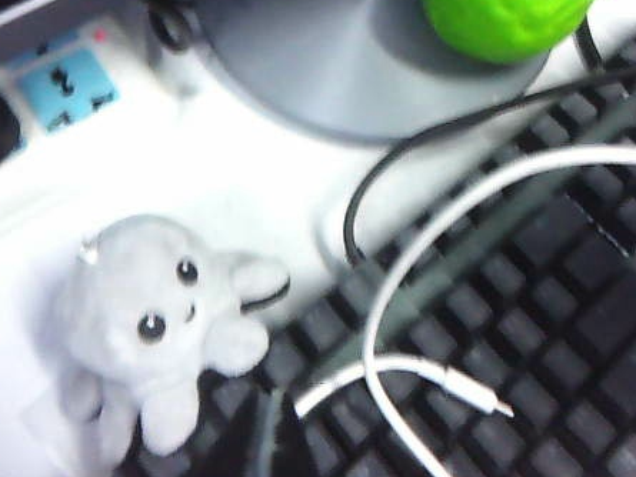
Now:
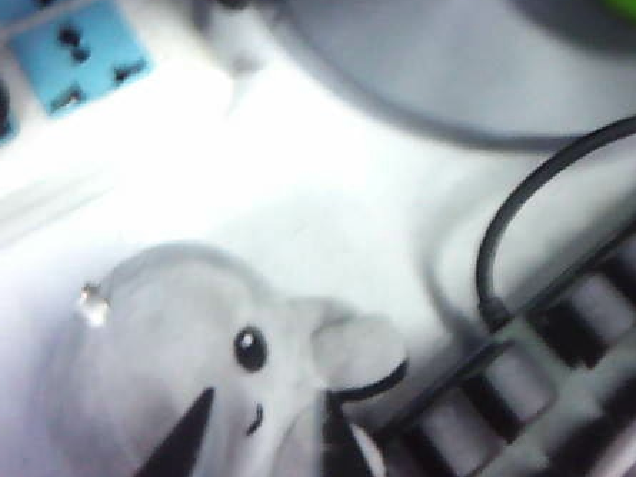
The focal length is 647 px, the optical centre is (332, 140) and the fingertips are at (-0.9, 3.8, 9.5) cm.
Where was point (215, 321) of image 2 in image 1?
[165, 255]
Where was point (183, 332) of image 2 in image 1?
[145, 262]
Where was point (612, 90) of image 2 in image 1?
[443, 102]
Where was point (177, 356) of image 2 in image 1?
[142, 276]
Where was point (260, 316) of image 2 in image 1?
[194, 253]
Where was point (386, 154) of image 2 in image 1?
[289, 153]
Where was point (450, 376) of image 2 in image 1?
[323, 294]
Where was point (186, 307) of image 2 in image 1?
[147, 248]
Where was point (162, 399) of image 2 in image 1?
[133, 300]
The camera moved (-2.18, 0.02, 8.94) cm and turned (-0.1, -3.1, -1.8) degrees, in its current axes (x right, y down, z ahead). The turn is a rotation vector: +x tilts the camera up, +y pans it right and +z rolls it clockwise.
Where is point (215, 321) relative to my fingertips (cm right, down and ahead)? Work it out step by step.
Match in image 1: (165, 255)
Lens distortion: small
Without the rotation = (165, 255) rotated by (0.1, 3.1, 1.8) degrees = (198, 248)
Parallax in y = 248 - 321 = -73 px
Pixels from centre = 248 - 140 = 108 px
Depth = (focal length * move down - pixels from centre * move ahead) / parallax = (647 * 0.02 - 108 * 8.94) / (-73) = (12.94 - 965.52) / (-73) = -952.58 / (-73) = 13.0 cm
Right of the camera = (x - centre x) * depth / focal length = (215 - 332) * 13.0 / 647 = -2.4 cm
Down from the camera = (y - centre y) * depth / focal length = (321 - 140) * 13.0 / 647 = 3.6 cm
Offset = (right, down, depth) - fingertips = (-2.4, 3.6, 13.0) - (-0.9, 3.8, 9.5) = (-1.5, -0.2, 3.5) cm
Between the fingers? no
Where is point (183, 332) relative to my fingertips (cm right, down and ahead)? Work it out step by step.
Match in image 1: (145, 262)
Lens distortion: small
Without the rotation = (145, 262) rotated by (0.1, 3.1, 1.8) degrees = (179, 254)
Parallax in y = 254 - 332 = -78 px
Pixels from centre = 254 - 140 = 114 px
Depth = (focal length * move down - pixels from centre * move ahead) / parallax = (647 * 0.02 - 114 * 8.94) / (-78) = (12.94 - 1019.16) / (-78) = -1006.22 / (-78) = 12.9 cm
Right of the camera = (x - centre x) * depth / focal length = (183 - 332) * 12.9 / 647 = -3.0 cm
Down from the camera = (y - centre y) * depth / focal length = (332 - 140) * 12.9 / 647 = 3.8 cm
Offset = (right, down, depth) - fingertips = (-3.0, 3.8, 12.9) - (-0.9, 3.8, 9.5) = (-2.1, 0.0, 3.4) cm
Between the fingers? no
